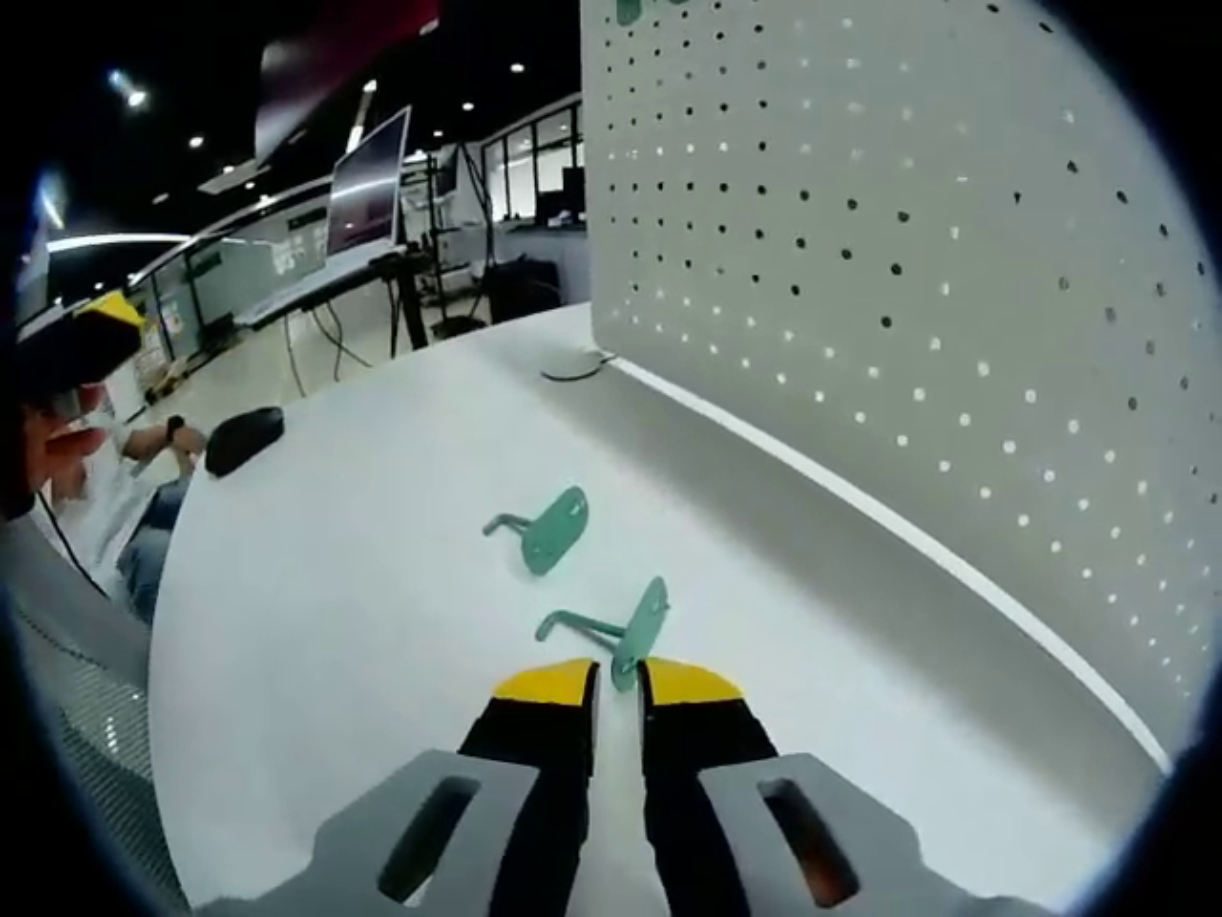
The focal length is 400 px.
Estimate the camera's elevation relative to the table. 13.9 cm
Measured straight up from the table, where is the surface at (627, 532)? 0.0 cm
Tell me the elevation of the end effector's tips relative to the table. 1.6 cm
